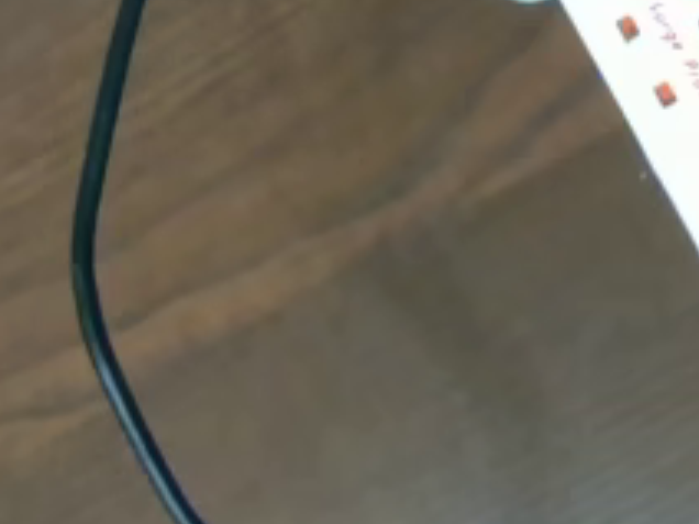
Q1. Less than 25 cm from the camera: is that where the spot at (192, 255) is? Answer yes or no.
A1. no

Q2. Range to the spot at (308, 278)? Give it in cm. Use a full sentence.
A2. The spot at (308, 278) has a depth from the camera of 35.9 cm.

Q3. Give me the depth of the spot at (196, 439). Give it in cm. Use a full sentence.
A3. Along the camera's viewing axis, the spot at (196, 439) is 37.1 cm out.

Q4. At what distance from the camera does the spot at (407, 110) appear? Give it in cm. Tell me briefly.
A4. The spot at (407, 110) sits 34.9 cm from the camera.

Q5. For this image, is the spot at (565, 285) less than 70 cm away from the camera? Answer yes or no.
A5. yes

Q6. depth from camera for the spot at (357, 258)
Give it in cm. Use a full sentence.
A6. In this image, the depth of the spot at (357, 258) is roughly 35.3 cm.

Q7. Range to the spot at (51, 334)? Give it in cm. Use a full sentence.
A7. The camera's distance to the spot at (51, 334) comes out to 39.2 cm.

